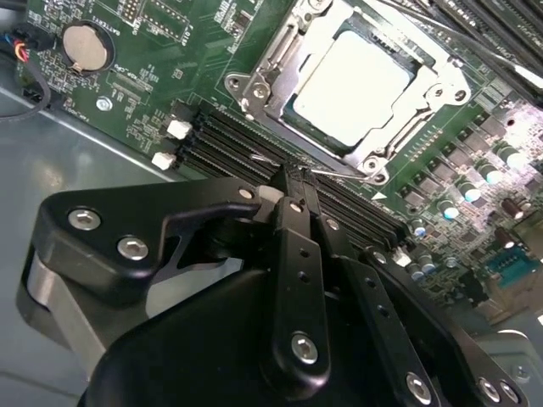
By how much does the camera's distance to the surface at column 85, row 35 exceed its distance to the surface at column 333, row 251 (centimeters)? Use a full sentence. Along the viewing axis, the surface at column 85, row 35 lies beyond the surface at column 333, row 251 by 4.3cm.
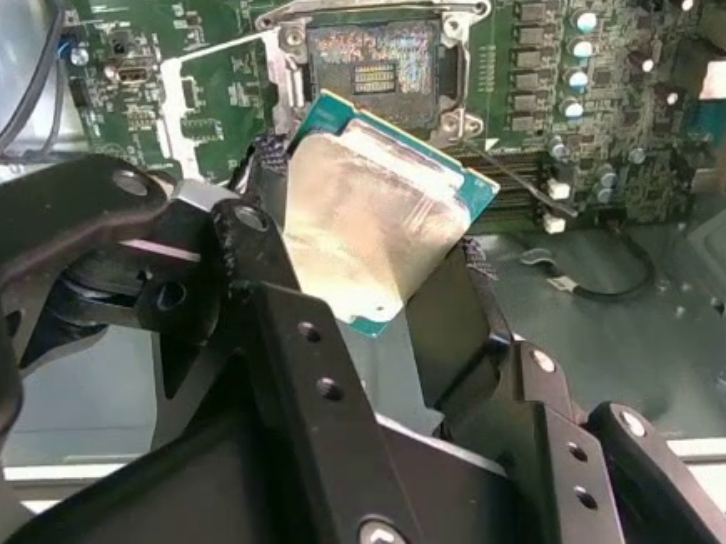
By how much does the camera's distance to the surface at column 578, row 324 exceed its distance to the surface at column 441, row 281 (centimeters)? Use a full sentence. Along the viewing axis, the surface at column 578, row 324 lies beyond the surface at column 441, row 281 by 15.8cm.
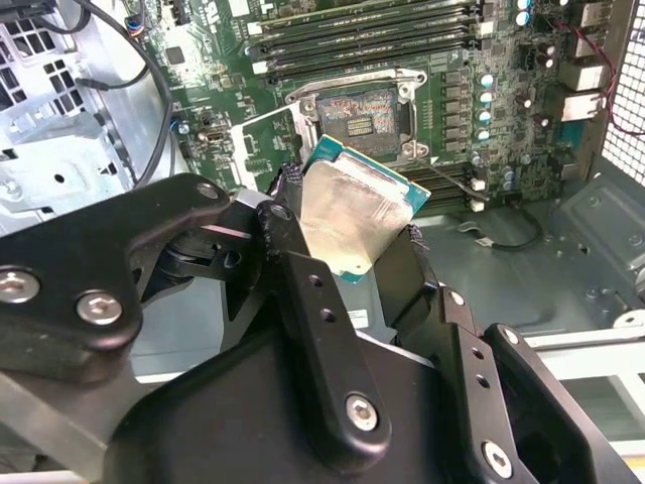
By how much does the camera's distance to the surface at column 426, row 43 exceed its distance to the surface at column 390, row 275 (centimeters)? Use a full sentence. Along the viewing axis, the surface at column 426, row 43 lies beyond the surface at column 390, row 275 by 12.5cm.
